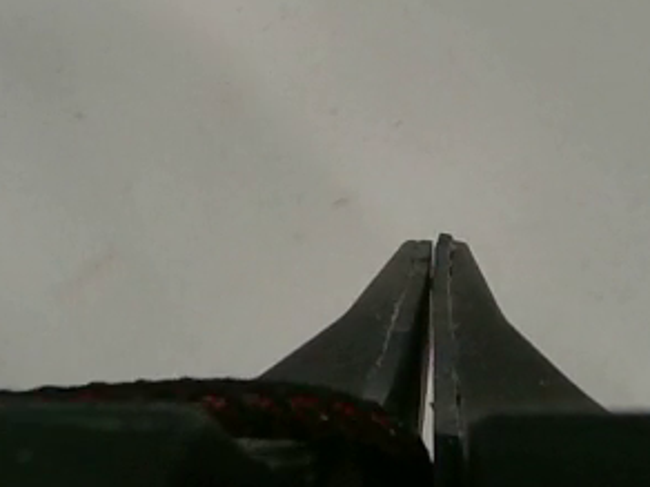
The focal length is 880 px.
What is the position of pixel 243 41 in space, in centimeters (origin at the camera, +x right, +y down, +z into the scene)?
(-3.9, -10.0, 43.4)

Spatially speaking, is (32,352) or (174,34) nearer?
(32,352)

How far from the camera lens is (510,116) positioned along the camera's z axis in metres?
0.375

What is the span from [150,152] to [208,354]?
108 mm

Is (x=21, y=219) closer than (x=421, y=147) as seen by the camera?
No

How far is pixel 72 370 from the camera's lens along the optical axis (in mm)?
367

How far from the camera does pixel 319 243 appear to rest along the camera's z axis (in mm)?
367

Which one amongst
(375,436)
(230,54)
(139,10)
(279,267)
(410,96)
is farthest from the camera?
(139,10)

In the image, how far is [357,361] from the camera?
0.095 metres

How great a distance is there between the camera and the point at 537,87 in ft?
1.242

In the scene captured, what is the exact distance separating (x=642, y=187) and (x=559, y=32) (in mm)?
93

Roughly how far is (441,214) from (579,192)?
0.058m

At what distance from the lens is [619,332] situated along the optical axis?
31.6 cm

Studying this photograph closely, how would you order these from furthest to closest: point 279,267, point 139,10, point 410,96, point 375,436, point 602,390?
point 139,10
point 410,96
point 279,267
point 602,390
point 375,436

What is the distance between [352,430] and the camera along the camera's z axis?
75 mm

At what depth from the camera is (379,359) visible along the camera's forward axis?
0.096 metres

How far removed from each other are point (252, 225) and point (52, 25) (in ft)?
0.584

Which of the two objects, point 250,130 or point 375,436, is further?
point 250,130

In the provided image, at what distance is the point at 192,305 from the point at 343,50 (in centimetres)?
14.1

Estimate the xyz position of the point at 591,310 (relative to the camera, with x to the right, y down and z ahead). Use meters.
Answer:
(0.101, 0.026, 0.323)

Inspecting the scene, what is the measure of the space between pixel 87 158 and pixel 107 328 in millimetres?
89

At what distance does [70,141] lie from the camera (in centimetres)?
42.8

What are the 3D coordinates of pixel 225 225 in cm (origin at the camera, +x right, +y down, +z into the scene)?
(-4.1, -0.8, 38.3)
